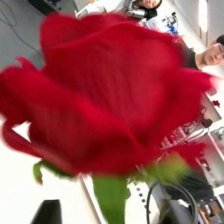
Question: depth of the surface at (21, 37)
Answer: Looks like 2.15 m.

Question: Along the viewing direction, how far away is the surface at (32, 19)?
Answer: The surface at (32, 19) sits about 2.62 m away.

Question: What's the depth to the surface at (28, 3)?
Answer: Looks like 2.74 m.

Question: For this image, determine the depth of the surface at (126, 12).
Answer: Looks like 2.16 m.

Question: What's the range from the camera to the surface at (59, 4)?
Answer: 3.61 m, roughly.

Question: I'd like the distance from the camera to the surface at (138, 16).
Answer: 2.20 m.

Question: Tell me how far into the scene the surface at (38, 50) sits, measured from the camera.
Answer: Depth: 2.33 m.

